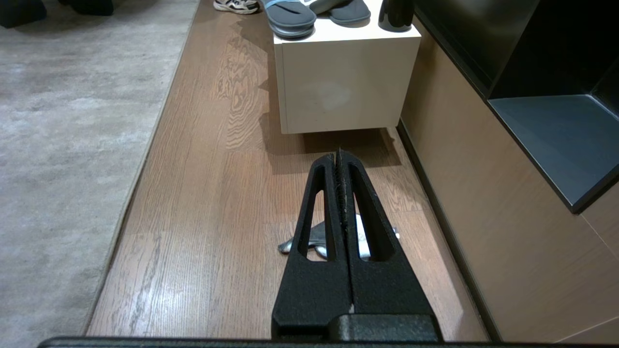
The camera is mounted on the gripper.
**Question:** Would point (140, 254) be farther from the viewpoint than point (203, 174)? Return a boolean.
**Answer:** False

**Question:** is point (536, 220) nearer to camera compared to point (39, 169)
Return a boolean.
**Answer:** True

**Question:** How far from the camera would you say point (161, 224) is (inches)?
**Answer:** 34.5 inches

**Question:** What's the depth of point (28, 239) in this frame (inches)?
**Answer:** 32.9 inches

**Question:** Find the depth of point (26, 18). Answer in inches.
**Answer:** 66.4 inches

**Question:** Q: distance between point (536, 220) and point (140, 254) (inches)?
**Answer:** 35.4 inches

